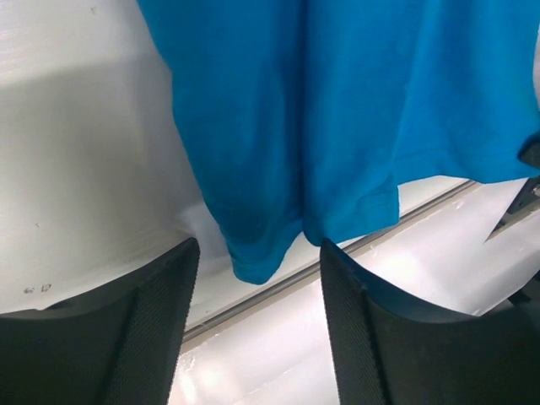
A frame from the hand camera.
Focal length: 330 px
In the pointing direction, the distance still to close between the jaws and the blue t-shirt at <337, 110> is 13mm.
Lining my fingers up with the blue t-shirt at <337, 110> takes a sideways move of 29mm right.
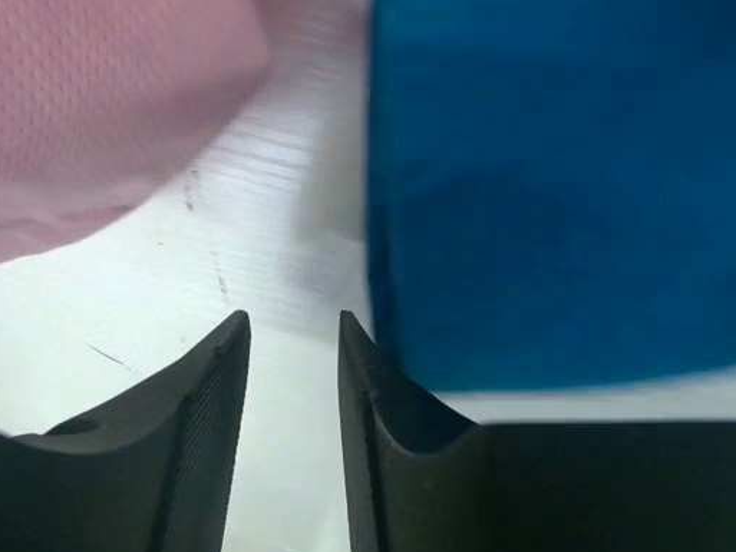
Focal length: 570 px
In the pointing direction, the distance still to close between the jaws and the blue t-shirt at <571, 136> is 17mm.
Lining my fingers up with the blue t-shirt at <571, 136> takes a sideways move of 63mm right.
